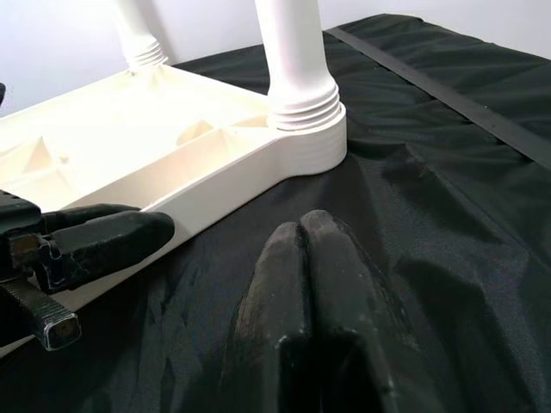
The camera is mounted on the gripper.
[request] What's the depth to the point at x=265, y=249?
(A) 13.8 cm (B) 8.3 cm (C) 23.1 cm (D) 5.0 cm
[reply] (B)
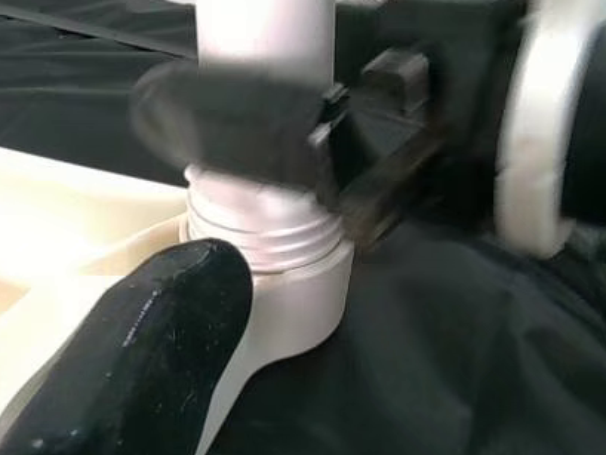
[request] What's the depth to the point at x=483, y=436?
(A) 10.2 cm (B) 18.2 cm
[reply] (B)
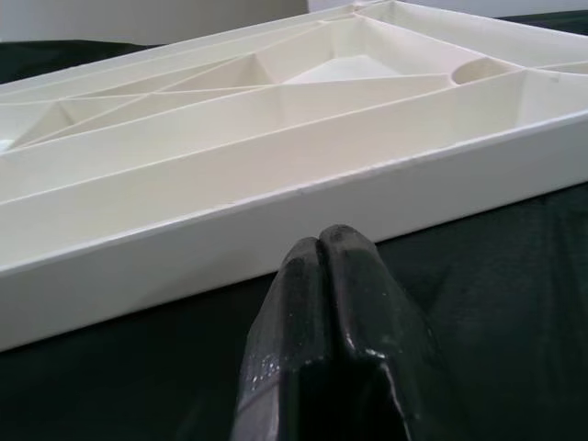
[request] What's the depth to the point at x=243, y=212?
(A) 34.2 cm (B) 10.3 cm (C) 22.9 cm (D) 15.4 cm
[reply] (B)
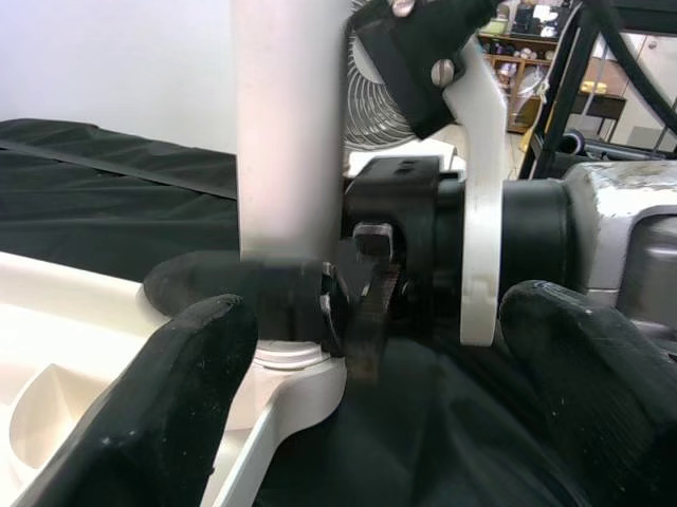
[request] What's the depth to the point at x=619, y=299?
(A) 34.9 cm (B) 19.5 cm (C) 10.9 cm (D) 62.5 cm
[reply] (C)
